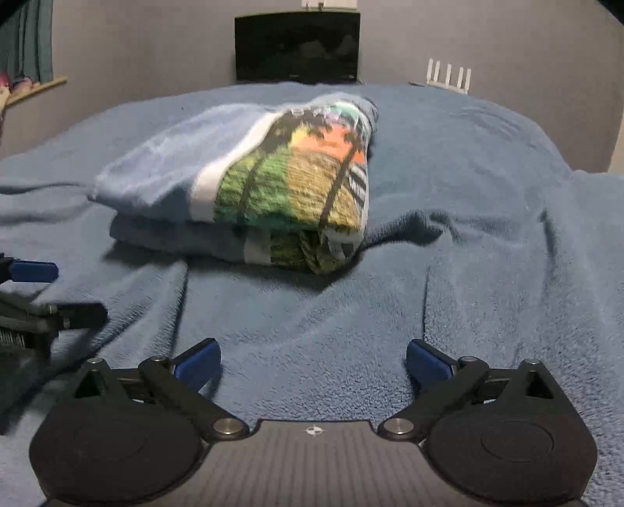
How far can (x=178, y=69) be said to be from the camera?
1.511 metres

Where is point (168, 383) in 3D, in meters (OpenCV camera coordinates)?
(-0.044, 0.032, 0.075)

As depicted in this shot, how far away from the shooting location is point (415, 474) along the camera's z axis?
1.70 inches

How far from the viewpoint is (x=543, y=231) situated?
23.7 centimetres

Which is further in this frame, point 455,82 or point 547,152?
point 455,82

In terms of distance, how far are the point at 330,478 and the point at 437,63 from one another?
193.0cm

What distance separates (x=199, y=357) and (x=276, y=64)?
1812 millimetres

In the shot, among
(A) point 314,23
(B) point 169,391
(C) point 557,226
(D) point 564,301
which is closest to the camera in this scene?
(B) point 169,391

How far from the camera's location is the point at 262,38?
128.0 cm

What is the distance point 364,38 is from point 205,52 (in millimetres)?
1028

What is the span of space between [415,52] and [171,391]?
190.3 centimetres

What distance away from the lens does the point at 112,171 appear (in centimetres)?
18.7

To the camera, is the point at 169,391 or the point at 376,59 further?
the point at 376,59

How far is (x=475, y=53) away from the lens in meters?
1.169

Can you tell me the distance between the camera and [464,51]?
1186mm

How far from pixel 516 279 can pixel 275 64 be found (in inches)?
69.51

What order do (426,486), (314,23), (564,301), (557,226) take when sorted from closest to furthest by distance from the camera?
(426,486)
(564,301)
(557,226)
(314,23)

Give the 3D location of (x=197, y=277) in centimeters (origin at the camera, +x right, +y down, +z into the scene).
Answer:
(-8.3, 0.1, 19.6)

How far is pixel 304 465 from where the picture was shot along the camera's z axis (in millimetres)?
47

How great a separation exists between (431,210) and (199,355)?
8.60 inches

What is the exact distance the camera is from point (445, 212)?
0.240 metres

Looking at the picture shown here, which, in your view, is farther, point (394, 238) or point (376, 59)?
point (376, 59)

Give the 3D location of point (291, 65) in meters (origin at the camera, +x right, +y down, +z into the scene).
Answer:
(-0.136, -1.223, 1.382)
